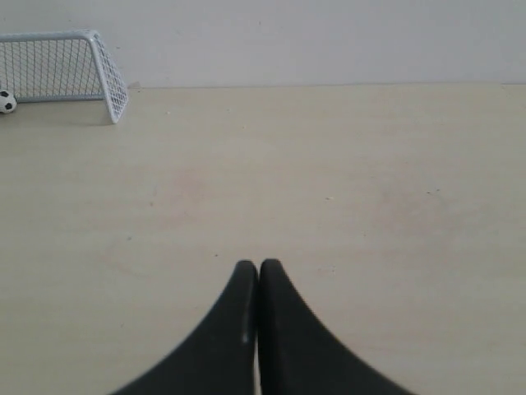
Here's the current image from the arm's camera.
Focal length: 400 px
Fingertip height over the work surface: 174mm
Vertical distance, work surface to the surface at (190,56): 53mm
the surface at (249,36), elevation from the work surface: 84mm
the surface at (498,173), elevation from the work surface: 0mm
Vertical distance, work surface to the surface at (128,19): 111mm
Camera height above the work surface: 270mm
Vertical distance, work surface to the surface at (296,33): 85mm
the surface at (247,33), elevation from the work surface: 87mm
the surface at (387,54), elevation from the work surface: 49mm
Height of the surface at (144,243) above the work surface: 0mm
